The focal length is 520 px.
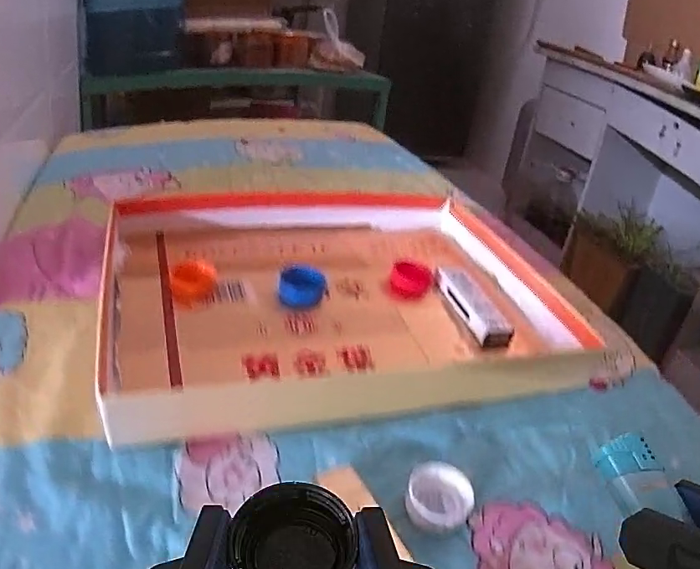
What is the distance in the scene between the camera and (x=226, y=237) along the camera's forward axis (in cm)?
40.6

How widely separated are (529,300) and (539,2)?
95.05 inches

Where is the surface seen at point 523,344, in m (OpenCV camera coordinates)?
(0.122, 0.038, 0.348)

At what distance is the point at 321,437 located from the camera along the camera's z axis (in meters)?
0.243

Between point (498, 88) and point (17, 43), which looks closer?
point (17, 43)

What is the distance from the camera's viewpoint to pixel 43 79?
0.612m

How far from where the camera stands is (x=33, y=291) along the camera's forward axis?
314 millimetres

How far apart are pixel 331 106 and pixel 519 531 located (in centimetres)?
260.0

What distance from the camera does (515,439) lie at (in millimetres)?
266

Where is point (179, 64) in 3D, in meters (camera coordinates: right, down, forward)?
(-0.419, -0.591, 1.217)

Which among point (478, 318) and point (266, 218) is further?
point (266, 218)

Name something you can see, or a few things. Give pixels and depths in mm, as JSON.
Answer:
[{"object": "black bottle cap", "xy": [291, 545], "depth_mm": 111}, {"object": "white cap", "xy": [441, 493], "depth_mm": 219}]

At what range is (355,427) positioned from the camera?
252 millimetres

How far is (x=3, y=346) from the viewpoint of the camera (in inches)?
10.26

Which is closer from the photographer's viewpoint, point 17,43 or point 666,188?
point 17,43

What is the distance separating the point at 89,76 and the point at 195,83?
273mm

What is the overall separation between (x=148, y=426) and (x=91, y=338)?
0.097 metres

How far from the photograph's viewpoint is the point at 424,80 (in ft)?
7.737
